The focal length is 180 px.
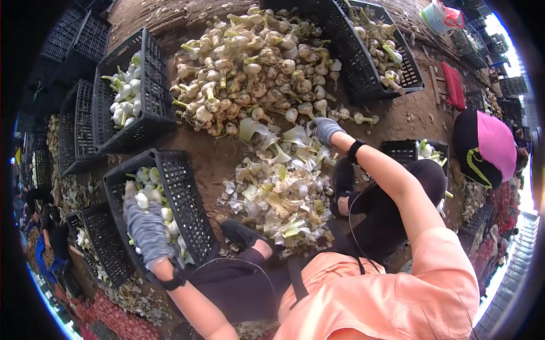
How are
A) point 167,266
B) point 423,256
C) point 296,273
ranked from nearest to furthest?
point 423,256 < point 167,266 < point 296,273

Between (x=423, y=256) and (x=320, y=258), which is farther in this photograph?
(x=320, y=258)

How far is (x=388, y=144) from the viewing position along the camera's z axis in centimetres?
69.7

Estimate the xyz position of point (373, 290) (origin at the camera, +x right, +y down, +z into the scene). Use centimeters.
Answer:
(14.4, 17.8, 19.0)

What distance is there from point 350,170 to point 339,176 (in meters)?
0.059

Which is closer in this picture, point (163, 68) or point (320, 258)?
point (320, 258)

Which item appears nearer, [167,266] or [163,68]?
[167,266]

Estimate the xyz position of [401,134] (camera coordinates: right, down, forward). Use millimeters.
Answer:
(644, -201, 739)

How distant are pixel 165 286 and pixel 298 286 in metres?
0.310

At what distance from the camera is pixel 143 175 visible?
19.55 inches

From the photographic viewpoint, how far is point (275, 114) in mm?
638

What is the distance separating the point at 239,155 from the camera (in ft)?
2.160

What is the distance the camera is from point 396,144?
0.626m

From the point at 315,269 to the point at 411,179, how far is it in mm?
309

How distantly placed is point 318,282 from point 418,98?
3.719 ft

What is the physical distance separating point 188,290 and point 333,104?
0.766 meters

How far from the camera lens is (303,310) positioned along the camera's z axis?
23.6 centimetres

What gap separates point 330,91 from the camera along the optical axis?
0.655m

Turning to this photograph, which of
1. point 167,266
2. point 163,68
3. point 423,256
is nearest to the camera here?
point 423,256

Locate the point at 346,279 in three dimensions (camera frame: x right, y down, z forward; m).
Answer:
(0.130, 0.205, 0.271)

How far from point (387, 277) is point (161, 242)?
1.202ft

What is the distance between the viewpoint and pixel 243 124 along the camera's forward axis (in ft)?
1.969

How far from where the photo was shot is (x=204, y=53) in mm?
527
